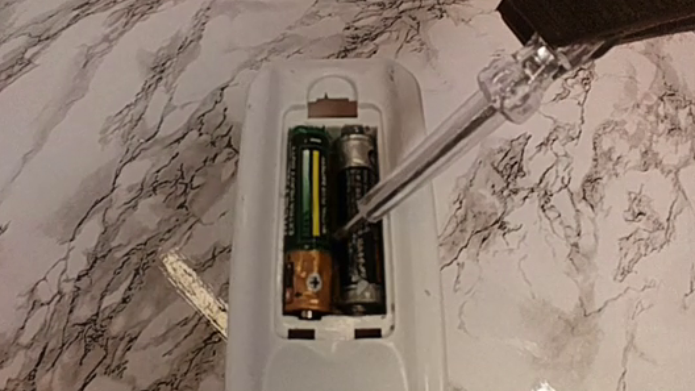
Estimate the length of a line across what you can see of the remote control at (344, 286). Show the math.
True size ≈ 4.6 cm
Edge pixels: (229, 286), (438, 286)
Size in the image = 438 - 229 = 209 px
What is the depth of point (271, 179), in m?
0.102
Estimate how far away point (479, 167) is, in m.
0.236
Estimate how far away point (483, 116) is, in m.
0.079
